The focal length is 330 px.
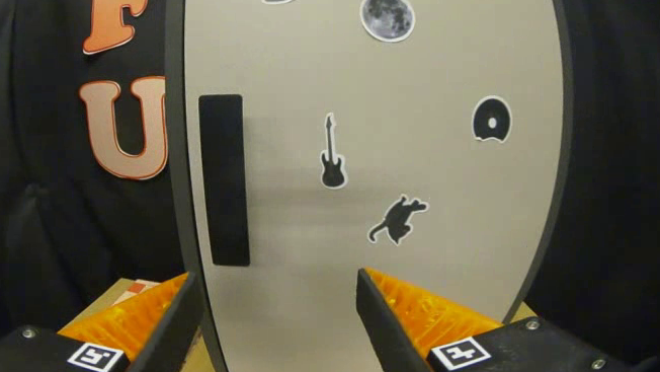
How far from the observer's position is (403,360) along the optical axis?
0.09 meters

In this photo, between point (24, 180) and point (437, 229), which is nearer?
point (437, 229)

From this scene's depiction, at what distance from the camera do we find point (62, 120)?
65.0cm

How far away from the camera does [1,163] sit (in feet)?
1.88

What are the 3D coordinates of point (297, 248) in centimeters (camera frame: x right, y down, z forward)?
(-2.4, 5.5, 24.9)

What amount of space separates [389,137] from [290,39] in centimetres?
10.4

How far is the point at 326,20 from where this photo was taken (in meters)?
0.20

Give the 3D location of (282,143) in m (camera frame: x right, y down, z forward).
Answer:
(-0.032, -0.033, 0.222)

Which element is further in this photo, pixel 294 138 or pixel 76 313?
pixel 76 313

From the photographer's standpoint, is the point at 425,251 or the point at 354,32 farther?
the point at 425,251

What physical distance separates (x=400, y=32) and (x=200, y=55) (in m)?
0.14

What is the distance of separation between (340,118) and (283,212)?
87 mm

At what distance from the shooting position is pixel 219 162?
21.8 cm

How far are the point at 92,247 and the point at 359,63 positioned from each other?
3.075 ft

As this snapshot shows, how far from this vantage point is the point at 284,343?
11.19 inches

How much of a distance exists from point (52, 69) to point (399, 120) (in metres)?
0.92

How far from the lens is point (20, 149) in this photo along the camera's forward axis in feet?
2.08

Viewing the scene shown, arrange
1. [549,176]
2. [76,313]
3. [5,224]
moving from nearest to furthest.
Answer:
[549,176] → [5,224] → [76,313]

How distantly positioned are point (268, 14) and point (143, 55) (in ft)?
2.04

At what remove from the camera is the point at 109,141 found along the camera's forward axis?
683 mm

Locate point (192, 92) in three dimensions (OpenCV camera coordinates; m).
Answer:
(-0.093, -0.072, 0.205)

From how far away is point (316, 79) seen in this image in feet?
0.69

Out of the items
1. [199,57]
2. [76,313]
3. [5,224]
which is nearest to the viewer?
[199,57]
